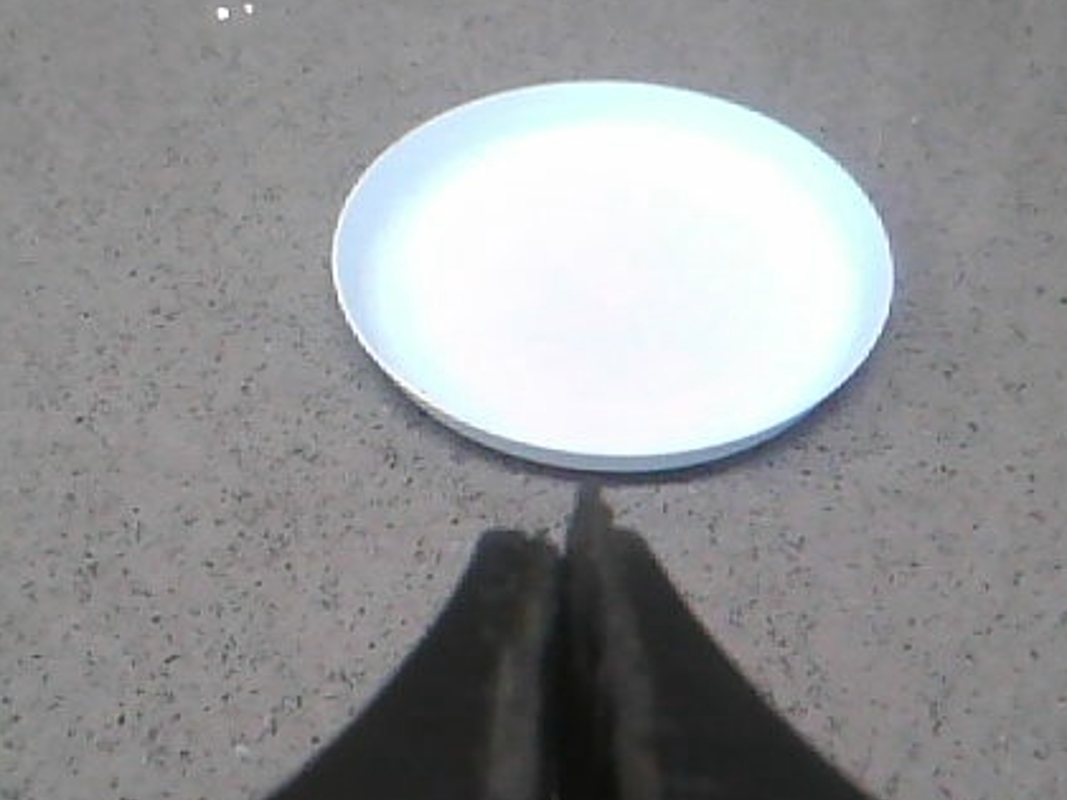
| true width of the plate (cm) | 18.3 |
